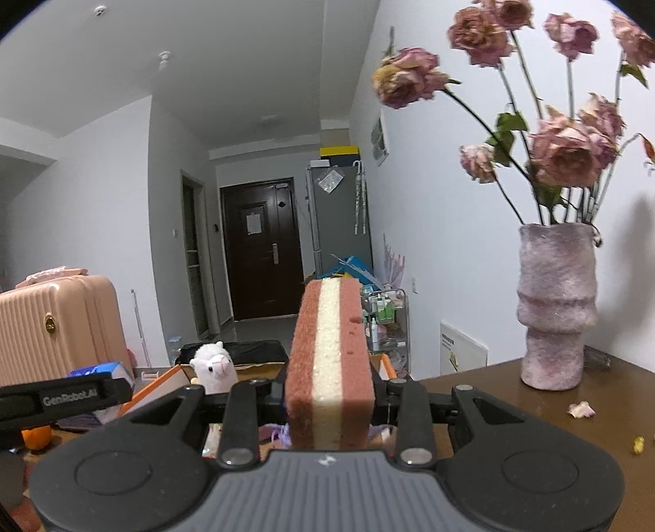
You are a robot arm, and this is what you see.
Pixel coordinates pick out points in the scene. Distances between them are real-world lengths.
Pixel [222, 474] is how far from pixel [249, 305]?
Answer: The distance from pixel [249, 305] to pixel [222, 474] is 482.6 centimetres.
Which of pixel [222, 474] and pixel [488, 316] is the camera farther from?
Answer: Between pixel [222, 474] and pixel [488, 316], the object deeper in the scene is pixel [488, 316].
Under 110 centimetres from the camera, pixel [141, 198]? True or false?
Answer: False.
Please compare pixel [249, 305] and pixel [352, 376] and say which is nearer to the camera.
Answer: In this photo, of pixel [249, 305] and pixel [352, 376], the one closer to the camera is pixel [352, 376].
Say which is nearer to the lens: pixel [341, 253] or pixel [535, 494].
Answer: In this photo, of pixel [341, 253] and pixel [535, 494], the one closer to the camera is pixel [535, 494].
